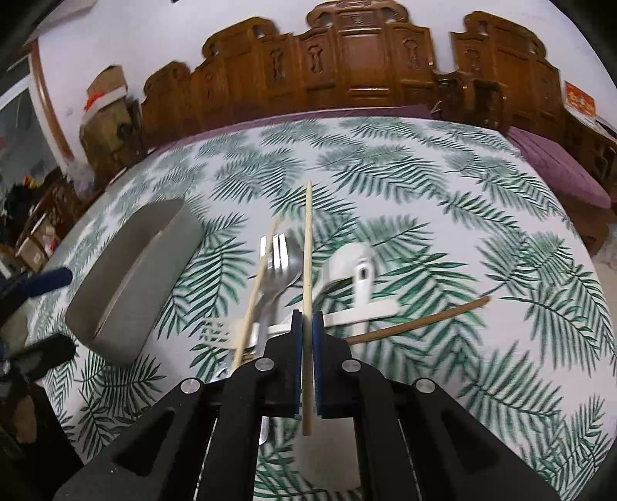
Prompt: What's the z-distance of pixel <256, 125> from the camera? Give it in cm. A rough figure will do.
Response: Maybe 107 centimeters.

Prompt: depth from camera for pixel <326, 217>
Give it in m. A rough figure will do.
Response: I'd say 0.26 meters.

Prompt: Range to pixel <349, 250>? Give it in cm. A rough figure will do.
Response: Its depth is about 20 centimeters.

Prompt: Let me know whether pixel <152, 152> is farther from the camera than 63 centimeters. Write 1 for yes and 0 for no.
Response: 1

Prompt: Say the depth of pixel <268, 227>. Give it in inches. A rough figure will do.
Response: Somewhere near 11 inches.

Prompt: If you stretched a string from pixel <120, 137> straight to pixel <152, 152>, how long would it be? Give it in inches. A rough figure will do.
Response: My estimate is 14 inches.

